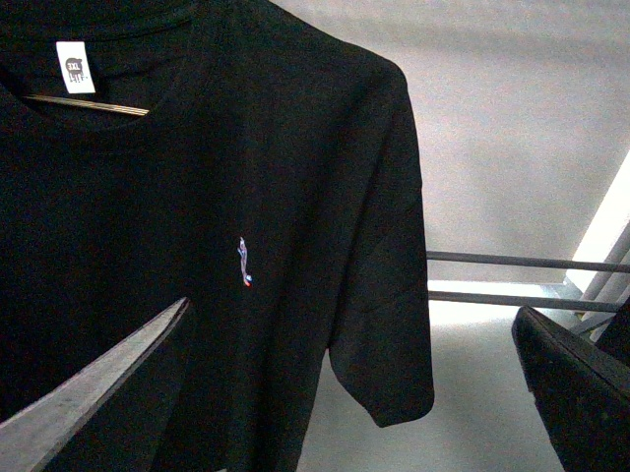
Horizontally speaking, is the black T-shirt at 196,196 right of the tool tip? no
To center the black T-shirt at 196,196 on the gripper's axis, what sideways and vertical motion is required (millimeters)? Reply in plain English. The in-plane displacement from the gripper axis to the black T-shirt at 196,196 amounts to 92 millimetres to the left and 42 millimetres down.
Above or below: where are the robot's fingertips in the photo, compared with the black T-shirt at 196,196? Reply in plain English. In the photo, the robot's fingertips are below the black T-shirt at 196,196.
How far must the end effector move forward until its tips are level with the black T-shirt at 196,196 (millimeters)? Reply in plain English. Depth-wise, along the approach, the black T-shirt at 196,196 lies in front of the fingers by 174 millimetres.
